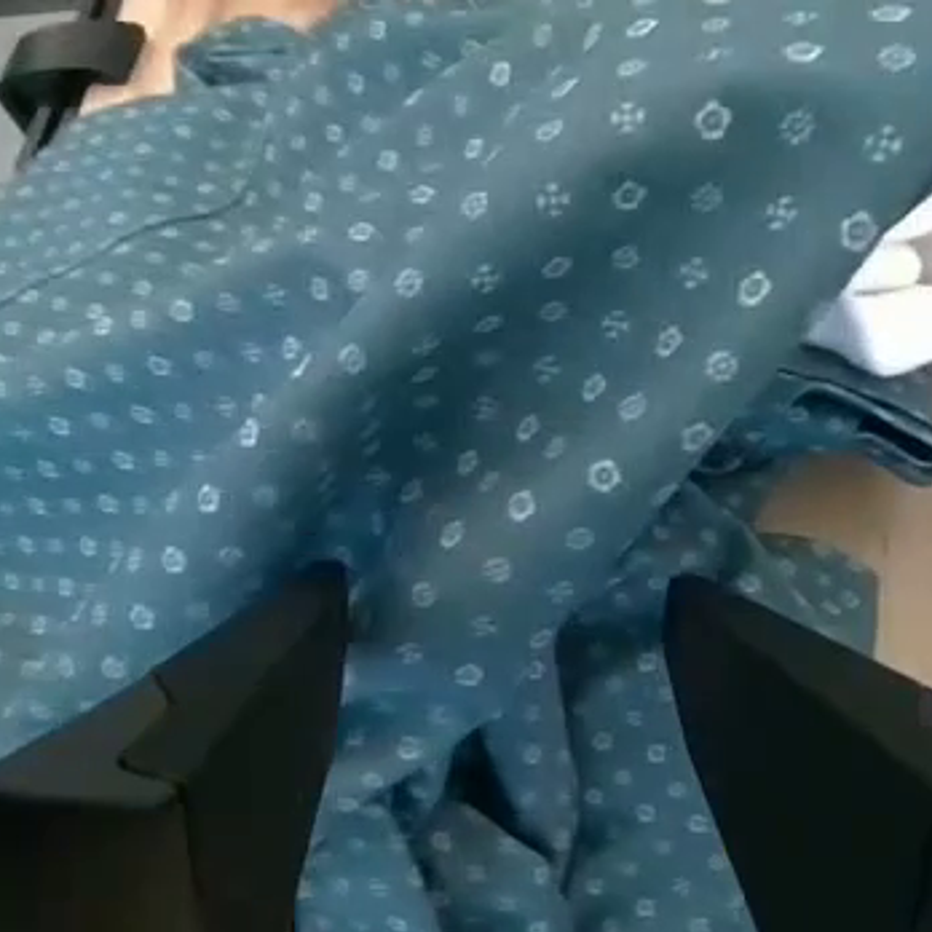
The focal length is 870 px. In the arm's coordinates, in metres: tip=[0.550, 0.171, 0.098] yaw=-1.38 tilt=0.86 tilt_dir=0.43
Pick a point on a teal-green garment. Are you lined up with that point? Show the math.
Teal-green garment: at (574, 231)
Spot straight below the gripper: (582, 758)
Error right in the image ≈ 0.014 m
Error up in the image ≈ 0.045 m
Image right, in the arm's axes = (cos(yaw), sin(yaw)) = (cos(-1.38), sin(-1.38)) = (0.190, -0.982)
Image up, in the arm's axes = (-sin(yaw), cos(yaw)) = (0.982, 0.190)
Move = error right × image right + error up × image up = 0.014 × (0.190, -0.982) + 0.045 × (0.982, 0.190) = (0.047, -0.005) m
New position = tip + move = (0.550, 0.171) + (0.047, -0.005) = (0.597, 0.166) m
Length of the move = √(0.047² + (-0.005)²) = 0.047 m
Lined up (within 0.02 m)? 0.047 ≥ 0.02, so no
